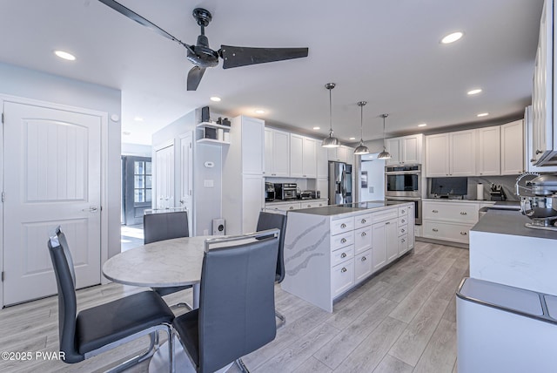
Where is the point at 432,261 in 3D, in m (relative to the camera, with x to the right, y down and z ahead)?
(2.50, 1.21, 3.80)

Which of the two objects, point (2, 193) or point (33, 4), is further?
point (2, 193)

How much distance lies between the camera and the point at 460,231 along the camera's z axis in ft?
14.9

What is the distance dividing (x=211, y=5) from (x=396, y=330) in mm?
2947

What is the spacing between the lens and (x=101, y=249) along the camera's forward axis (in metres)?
2.97

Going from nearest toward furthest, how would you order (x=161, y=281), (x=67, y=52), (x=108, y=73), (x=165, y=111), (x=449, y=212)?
1. (x=161, y=281)
2. (x=67, y=52)
3. (x=108, y=73)
4. (x=165, y=111)
5. (x=449, y=212)

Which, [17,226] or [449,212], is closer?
[17,226]

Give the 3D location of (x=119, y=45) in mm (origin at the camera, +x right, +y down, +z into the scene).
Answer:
(-1448, -1281, 2127)

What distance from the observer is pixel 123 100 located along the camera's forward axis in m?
3.50

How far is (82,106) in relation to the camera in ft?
9.45

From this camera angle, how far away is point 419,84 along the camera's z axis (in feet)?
9.58

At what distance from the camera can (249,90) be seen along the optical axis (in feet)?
10.2

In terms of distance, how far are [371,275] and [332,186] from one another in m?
2.84

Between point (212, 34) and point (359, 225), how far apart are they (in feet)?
7.86

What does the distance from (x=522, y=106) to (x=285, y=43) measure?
419cm

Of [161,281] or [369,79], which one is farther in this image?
[369,79]

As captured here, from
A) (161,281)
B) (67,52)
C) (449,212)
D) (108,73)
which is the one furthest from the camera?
(449,212)

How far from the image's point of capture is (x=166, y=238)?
2.30 m

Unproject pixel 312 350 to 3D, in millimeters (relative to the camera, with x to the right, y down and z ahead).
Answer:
(255, 1246, 1772)

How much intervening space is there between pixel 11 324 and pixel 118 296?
2.65 ft

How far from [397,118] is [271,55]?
353 cm

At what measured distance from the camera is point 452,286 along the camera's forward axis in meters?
2.86

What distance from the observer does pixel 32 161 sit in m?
2.59
